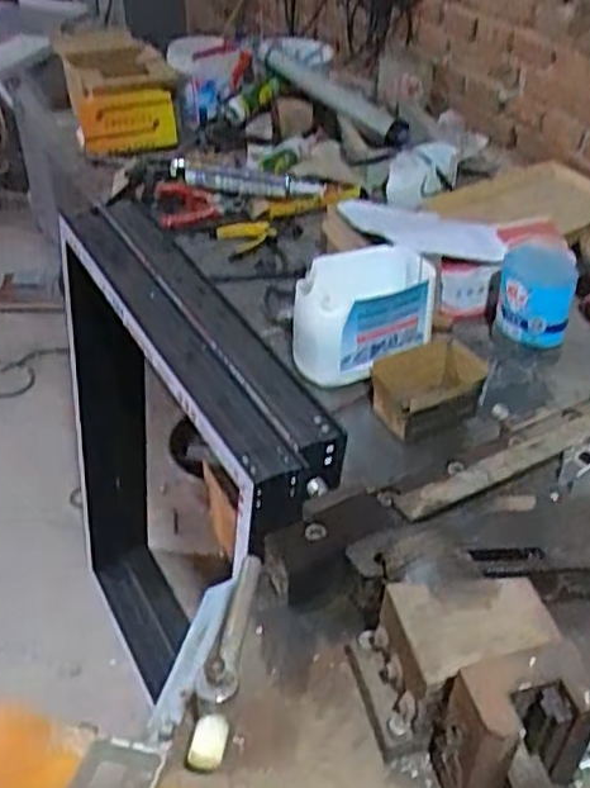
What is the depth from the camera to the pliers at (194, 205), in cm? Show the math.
Edges: (155, 206), (225, 206)
Real size across the view ≈ 14.0 cm
Size in pixels = 225 - 155 = 70 px
Focal length ≈ 770 px
Depth = focal length · real size / size in pixels = 770 · 14.0 / 70 = 154.0 cm
